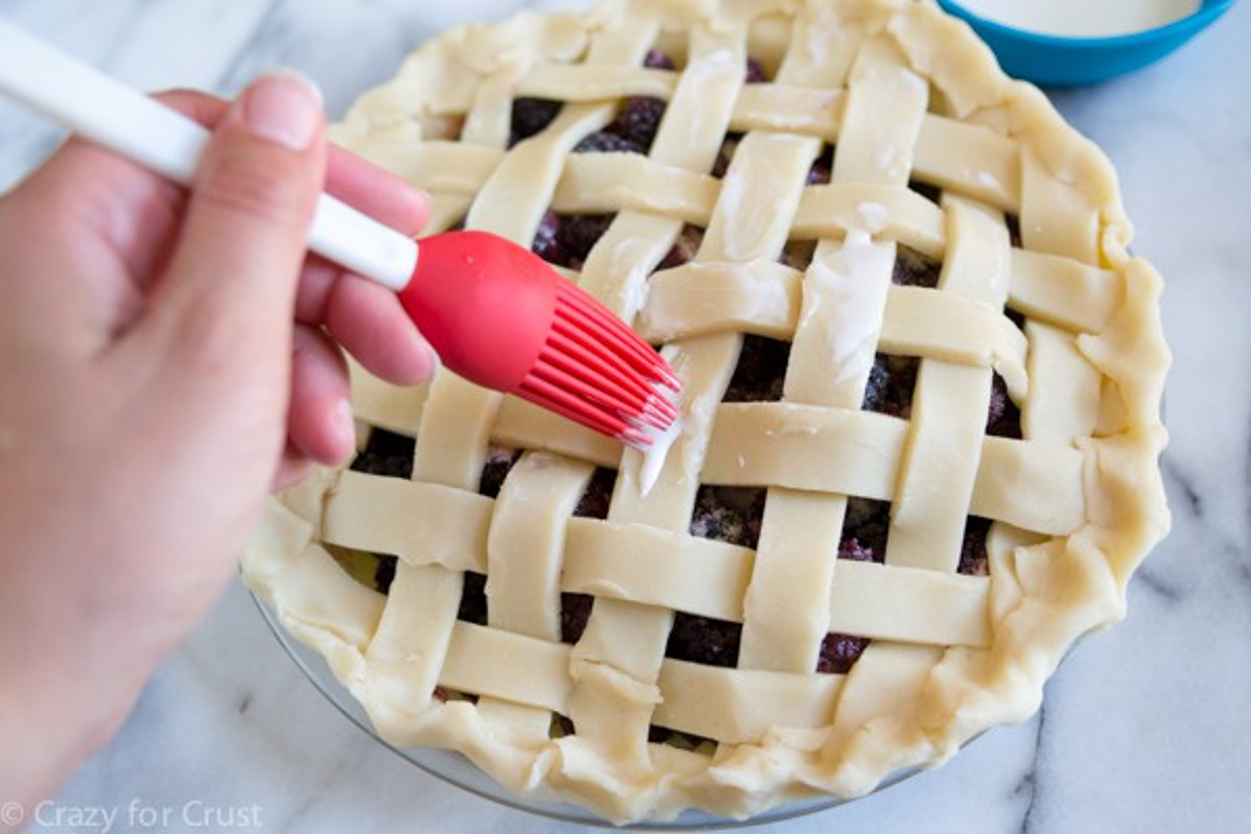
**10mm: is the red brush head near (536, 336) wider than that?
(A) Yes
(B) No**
A

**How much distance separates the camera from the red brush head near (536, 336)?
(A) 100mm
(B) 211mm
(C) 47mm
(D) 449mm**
D

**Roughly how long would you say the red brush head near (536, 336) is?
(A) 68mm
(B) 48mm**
A

